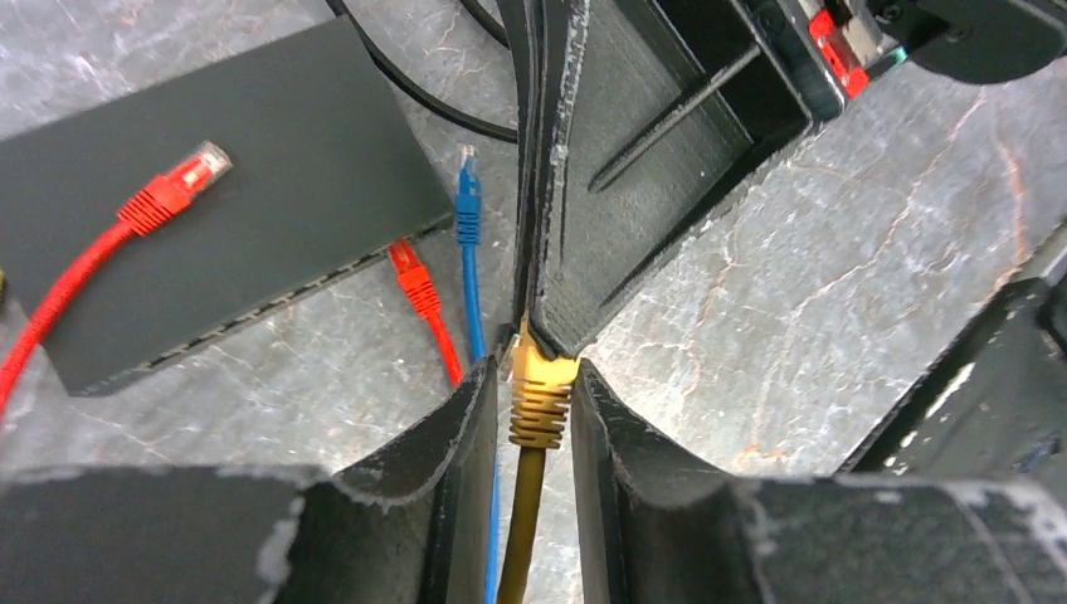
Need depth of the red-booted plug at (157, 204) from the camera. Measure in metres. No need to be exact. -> The depth is 0.20 metres.
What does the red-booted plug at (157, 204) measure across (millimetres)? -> Maybe 14 millimetres.
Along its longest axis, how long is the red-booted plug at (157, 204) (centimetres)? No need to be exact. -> About 4 centimetres.
